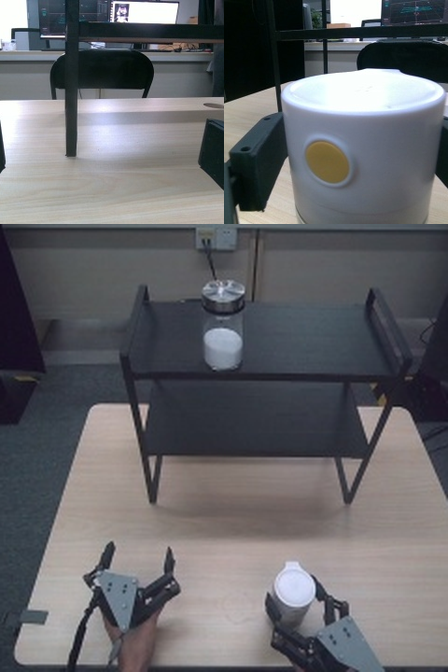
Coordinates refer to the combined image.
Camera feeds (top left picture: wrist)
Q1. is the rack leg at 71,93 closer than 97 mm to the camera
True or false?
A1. false

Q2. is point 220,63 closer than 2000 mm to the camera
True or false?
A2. true

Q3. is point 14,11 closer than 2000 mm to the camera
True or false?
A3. false

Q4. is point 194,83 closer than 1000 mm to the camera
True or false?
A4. false

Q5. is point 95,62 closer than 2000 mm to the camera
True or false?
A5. true

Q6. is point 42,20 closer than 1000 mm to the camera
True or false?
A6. false

